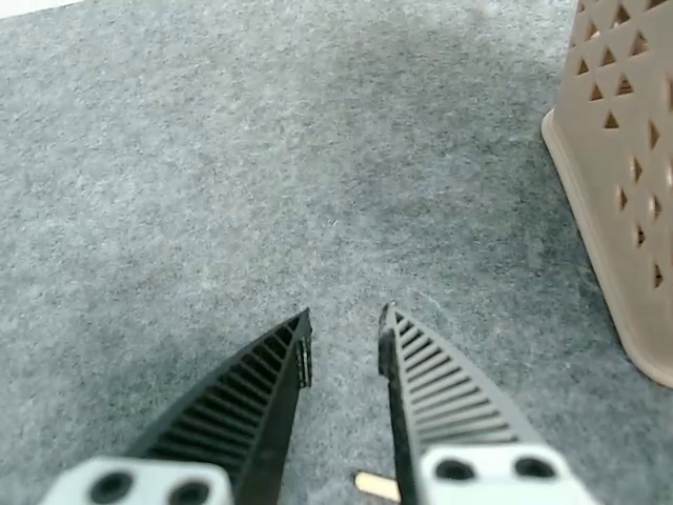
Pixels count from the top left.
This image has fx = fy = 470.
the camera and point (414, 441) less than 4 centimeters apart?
No.
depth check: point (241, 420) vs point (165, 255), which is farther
Point (165, 255).
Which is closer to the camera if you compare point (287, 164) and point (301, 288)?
Point (301, 288).
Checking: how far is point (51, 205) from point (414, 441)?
25.5 centimeters.
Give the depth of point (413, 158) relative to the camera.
23.5 centimeters.
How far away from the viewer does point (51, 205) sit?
26.4 centimeters.
